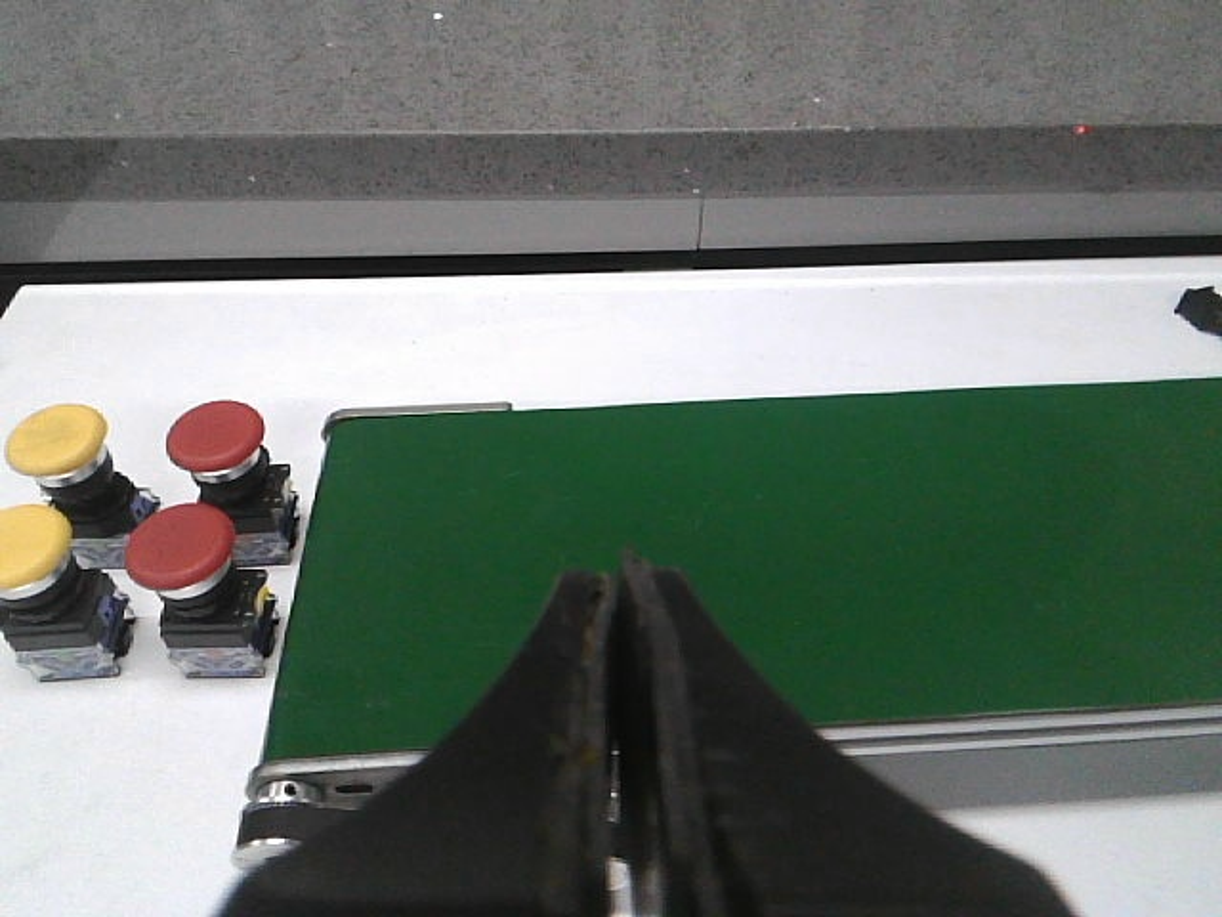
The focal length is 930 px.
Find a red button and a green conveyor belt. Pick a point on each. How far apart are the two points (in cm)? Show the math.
Red button: pixel (218, 434), depth ≈ 37.9 cm
Green conveyor belt: pixel (923, 554), depth ≈ 34.6 cm
Difference across the image ≈ 27.6 cm
Depth difference = 37.9 - 34.6 = 3.3 cm
Straight-line distance = sqrt(difference across the image^2 + depth difference^2) = sqrt(27.6^2 + 3.3^2) = 27.8 cm
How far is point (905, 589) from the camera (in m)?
0.336
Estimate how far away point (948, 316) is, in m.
0.546
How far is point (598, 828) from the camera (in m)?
0.074
